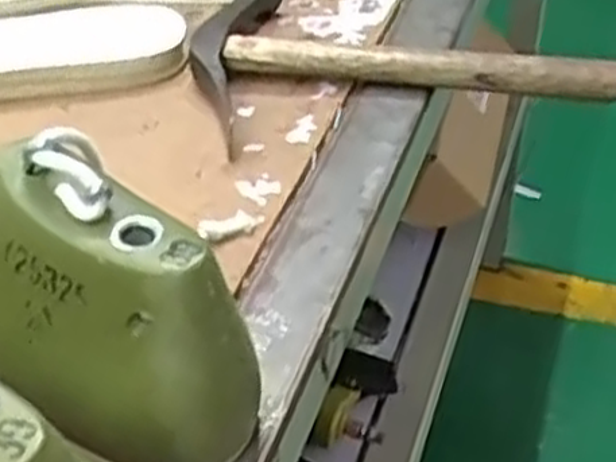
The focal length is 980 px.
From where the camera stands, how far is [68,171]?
309mm

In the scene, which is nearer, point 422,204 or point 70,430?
point 70,430

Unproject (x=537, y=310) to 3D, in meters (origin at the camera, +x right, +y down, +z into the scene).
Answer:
(0.337, 0.117, 1.451)

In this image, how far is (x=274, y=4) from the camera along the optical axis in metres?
0.593

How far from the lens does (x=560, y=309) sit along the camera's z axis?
4.811 feet

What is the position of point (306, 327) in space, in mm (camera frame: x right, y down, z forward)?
(-1, 39, 398)

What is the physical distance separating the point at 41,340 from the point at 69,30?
0.297 meters

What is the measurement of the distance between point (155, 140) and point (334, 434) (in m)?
0.393

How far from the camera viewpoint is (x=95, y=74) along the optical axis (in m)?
0.534

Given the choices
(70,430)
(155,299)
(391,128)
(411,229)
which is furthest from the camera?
(411,229)

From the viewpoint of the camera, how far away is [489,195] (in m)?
1.027

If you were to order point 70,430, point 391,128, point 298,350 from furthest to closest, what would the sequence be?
point 391,128 → point 298,350 → point 70,430

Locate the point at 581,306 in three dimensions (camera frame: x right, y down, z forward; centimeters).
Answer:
(40.6, 11.2, 146.6)

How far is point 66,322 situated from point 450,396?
3.454 ft

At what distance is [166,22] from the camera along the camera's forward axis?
0.565 meters

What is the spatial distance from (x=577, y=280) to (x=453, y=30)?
0.987 m

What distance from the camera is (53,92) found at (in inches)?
20.79

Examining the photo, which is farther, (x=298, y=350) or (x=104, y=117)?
(x=104, y=117)

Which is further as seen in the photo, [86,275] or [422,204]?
[422,204]

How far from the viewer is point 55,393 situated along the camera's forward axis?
1.095 feet

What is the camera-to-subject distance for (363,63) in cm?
52.3

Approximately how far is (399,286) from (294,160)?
0.485 m

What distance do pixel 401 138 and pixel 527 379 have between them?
93.4 centimetres
